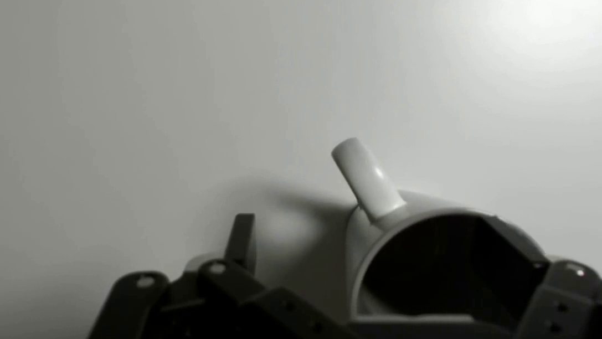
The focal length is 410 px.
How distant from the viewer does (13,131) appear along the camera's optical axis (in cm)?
28.1

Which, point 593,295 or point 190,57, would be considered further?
point 190,57

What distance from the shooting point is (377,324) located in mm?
96

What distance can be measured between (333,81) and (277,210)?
9.5cm

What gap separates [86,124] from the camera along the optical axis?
279 mm

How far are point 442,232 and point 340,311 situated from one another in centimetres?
8.9

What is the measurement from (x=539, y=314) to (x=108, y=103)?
27.4cm

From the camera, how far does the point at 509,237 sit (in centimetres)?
13.7

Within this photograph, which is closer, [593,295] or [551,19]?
[593,295]

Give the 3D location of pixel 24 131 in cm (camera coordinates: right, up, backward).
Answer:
(-19.4, 2.7, -28.1)

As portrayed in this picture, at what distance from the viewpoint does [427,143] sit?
0.273 m

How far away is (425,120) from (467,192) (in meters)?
0.056

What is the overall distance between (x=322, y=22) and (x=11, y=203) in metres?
0.252

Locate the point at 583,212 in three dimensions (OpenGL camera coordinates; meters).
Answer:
(0.187, -0.029, -0.274)

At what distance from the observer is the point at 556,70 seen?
10.51 inches

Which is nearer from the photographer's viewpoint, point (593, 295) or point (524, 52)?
point (593, 295)

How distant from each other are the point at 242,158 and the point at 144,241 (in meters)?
0.093

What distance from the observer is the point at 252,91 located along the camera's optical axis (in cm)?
27.4

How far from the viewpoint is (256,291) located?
0.101 metres

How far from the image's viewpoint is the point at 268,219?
0.924 ft

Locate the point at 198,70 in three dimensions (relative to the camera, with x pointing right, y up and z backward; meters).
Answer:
(-0.069, 0.067, -0.273)
